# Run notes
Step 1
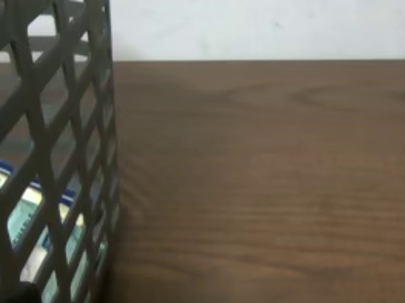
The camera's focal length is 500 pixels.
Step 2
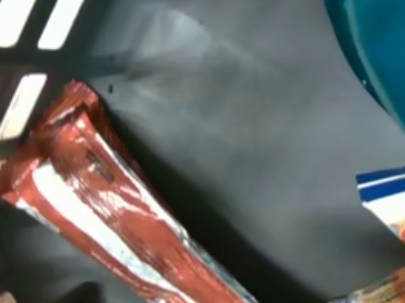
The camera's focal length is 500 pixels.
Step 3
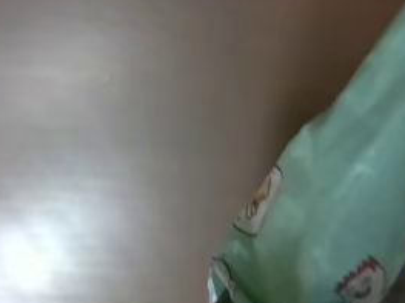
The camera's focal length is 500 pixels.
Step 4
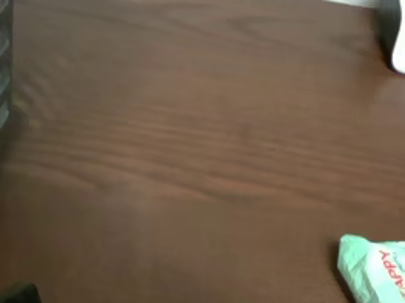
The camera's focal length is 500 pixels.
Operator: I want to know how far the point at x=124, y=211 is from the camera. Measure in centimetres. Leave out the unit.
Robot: 30.6
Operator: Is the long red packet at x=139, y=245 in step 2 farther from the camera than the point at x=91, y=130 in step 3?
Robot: Yes.
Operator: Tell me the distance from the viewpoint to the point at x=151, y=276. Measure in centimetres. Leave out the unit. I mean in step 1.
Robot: 32.4
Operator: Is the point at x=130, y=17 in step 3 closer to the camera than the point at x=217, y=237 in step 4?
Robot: Yes.
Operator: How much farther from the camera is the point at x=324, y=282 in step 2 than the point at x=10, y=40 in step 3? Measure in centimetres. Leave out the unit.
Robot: 8.5
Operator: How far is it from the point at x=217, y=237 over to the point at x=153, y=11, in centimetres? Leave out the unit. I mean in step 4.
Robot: 27.6
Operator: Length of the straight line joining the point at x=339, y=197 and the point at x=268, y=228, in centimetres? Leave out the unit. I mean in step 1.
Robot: 6.4
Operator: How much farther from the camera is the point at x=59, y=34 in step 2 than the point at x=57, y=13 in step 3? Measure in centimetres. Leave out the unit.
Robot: 6.8
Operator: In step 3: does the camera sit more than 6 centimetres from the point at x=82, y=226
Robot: Yes.
